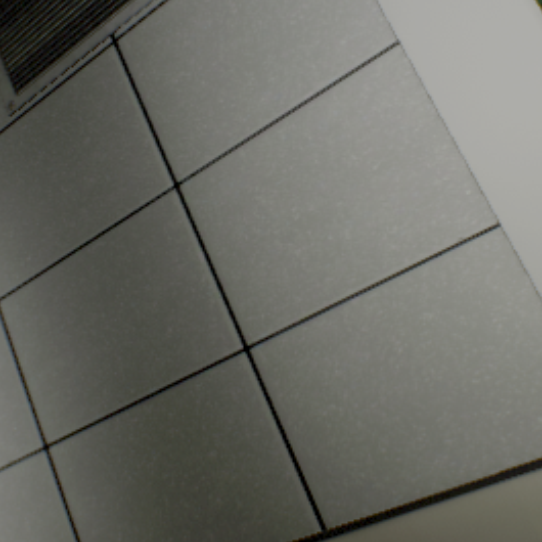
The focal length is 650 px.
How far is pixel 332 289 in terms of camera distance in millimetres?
1657

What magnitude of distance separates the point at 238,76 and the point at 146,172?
0.40 metres

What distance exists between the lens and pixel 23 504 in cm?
226

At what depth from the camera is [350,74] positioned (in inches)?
61.3

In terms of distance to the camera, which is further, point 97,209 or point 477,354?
point 97,209

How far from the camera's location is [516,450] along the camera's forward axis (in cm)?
150

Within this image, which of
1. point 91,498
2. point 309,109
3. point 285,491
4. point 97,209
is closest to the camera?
point 309,109

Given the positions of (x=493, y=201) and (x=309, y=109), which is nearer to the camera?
(x=493, y=201)

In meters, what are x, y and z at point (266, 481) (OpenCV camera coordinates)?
(-0.01, 0.53, 1.82)

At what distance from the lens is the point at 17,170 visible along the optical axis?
6.99ft

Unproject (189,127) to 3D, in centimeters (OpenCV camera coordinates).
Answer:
(-23, -41, 180)

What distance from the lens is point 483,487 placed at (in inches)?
59.1

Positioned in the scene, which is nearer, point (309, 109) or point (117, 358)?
point (309, 109)

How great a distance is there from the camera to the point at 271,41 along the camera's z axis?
165 cm

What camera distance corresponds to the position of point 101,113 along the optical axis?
1941 millimetres

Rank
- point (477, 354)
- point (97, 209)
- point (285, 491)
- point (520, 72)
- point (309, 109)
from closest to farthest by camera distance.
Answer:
point (520, 72)
point (477, 354)
point (309, 109)
point (285, 491)
point (97, 209)

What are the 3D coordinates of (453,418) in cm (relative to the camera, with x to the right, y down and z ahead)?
(42, 32, 156)

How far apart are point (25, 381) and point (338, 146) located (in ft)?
4.25

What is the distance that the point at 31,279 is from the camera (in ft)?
7.04

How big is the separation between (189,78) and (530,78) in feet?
2.99

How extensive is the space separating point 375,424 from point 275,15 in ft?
3.47

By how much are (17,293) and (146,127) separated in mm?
729

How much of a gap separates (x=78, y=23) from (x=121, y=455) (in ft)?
4.25
